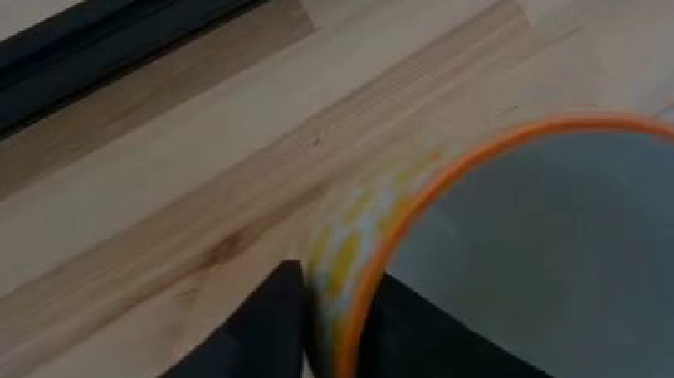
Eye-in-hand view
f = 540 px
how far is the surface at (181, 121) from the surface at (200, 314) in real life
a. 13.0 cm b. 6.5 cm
b

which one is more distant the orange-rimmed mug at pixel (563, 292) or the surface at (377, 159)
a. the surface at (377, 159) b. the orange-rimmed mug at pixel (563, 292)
a

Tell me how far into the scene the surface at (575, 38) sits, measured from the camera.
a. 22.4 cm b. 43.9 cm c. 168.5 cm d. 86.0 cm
a

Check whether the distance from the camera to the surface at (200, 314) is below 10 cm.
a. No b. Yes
a

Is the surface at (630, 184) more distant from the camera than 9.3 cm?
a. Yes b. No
a

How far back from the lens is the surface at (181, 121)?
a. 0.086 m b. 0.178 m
b

